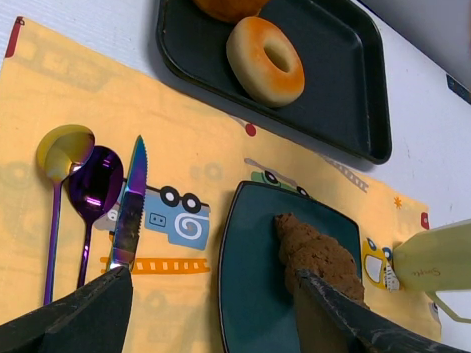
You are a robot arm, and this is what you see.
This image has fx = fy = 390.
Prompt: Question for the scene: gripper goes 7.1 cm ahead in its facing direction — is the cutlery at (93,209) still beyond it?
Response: yes

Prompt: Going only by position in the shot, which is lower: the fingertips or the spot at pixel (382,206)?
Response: the fingertips

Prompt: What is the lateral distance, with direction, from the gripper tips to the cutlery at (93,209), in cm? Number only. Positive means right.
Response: -9.2

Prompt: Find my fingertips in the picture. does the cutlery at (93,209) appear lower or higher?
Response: higher

